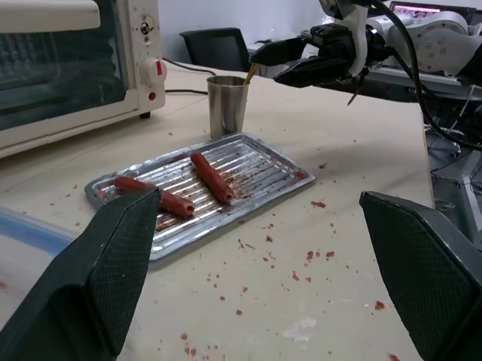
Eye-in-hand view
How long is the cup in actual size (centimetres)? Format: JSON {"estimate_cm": 8.1}
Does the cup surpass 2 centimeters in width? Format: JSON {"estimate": true}
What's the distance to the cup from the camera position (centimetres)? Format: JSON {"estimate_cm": 39.6}
